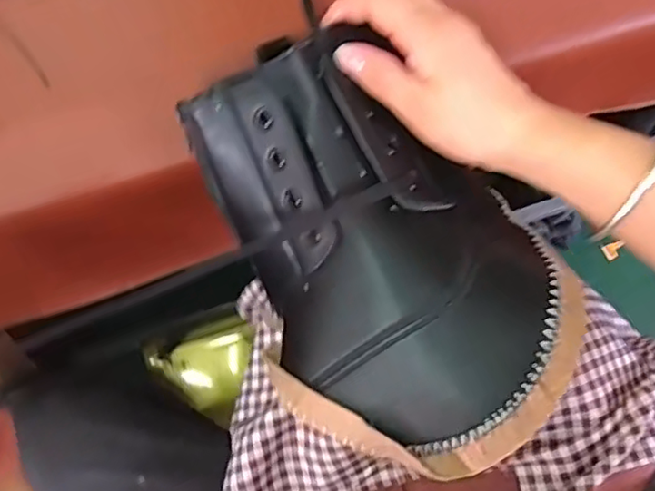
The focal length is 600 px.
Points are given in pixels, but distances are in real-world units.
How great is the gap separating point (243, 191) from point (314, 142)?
0.049 meters

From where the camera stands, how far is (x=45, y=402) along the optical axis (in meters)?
0.508

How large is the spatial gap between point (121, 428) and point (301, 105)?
29.7 centimetres

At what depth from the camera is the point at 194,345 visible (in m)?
0.816

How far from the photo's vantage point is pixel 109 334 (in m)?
0.975

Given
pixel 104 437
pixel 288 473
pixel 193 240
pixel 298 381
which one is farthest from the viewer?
pixel 104 437

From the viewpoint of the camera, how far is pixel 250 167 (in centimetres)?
32.6

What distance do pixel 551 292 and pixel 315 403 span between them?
0.128 metres

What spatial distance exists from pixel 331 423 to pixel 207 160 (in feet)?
0.506

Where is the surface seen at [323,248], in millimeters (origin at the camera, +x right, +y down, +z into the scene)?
(-1, 1, 315)

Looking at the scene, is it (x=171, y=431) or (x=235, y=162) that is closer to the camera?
(x=235, y=162)

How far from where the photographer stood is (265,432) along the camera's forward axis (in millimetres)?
351

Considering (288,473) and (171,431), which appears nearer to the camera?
(288,473)

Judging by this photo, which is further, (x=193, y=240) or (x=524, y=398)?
(x=193, y=240)

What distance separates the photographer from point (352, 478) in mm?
367

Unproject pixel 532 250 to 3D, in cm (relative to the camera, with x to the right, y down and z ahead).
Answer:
(10.9, 0.3, 31.2)

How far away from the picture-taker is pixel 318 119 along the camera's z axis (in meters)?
0.317

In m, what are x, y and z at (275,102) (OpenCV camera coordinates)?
(-0.026, -0.073, 0.309)

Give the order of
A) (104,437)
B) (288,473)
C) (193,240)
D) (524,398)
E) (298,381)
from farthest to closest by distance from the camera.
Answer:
(104,437) > (193,240) > (288,473) > (298,381) > (524,398)

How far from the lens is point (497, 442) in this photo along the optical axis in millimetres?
277

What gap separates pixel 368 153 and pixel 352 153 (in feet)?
0.043

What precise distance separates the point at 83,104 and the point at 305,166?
148mm

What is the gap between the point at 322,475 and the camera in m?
0.359
